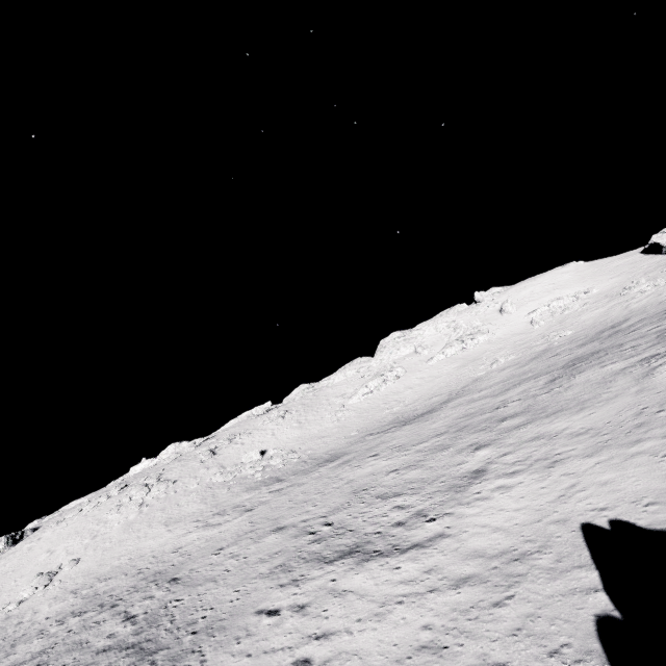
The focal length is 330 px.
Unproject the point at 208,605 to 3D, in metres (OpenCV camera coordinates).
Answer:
(-5.83, 12.76, 15.61)

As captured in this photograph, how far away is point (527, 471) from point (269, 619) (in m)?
12.9

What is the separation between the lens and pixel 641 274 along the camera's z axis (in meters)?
50.0

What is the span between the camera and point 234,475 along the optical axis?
129ft

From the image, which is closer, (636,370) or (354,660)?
(354,660)

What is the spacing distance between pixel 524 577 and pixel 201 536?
24551 mm

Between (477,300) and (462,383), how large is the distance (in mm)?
36282

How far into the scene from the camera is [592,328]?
41.4 meters

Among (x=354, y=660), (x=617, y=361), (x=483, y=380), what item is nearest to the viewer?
(x=354, y=660)

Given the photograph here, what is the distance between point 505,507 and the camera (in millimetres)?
14172

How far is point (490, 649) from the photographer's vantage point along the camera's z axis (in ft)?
28.1

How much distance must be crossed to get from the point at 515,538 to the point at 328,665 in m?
7.59

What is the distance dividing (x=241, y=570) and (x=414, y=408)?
29.6m

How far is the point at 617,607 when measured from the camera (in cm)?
827

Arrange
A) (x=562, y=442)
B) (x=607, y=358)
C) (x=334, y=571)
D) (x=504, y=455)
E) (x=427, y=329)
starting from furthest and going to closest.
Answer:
(x=427, y=329), (x=607, y=358), (x=504, y=455), (x=562, y=442), (x=334, y=571)

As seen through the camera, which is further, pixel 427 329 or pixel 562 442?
pixel 427 329

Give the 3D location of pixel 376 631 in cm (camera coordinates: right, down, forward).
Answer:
(138, 955, 1066)

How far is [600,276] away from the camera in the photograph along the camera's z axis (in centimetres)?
5725

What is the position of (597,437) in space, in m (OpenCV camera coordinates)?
(12.44, 4.91, 15.64)

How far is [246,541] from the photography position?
2138 centimetres

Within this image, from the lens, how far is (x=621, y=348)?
2552 cm

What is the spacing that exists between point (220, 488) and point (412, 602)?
31385 mm

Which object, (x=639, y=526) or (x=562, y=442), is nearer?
(x=639, y=526)
